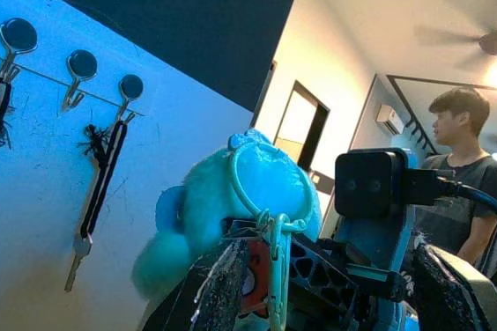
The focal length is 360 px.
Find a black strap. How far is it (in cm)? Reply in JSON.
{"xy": [121, 128], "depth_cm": 29.6}
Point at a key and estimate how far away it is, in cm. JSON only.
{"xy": [84, 245], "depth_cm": 29.2}
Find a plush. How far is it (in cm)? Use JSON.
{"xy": [191, 209], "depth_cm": 13.3}
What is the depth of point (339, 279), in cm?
15.4
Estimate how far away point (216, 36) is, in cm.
36.2
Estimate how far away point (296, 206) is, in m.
0.148
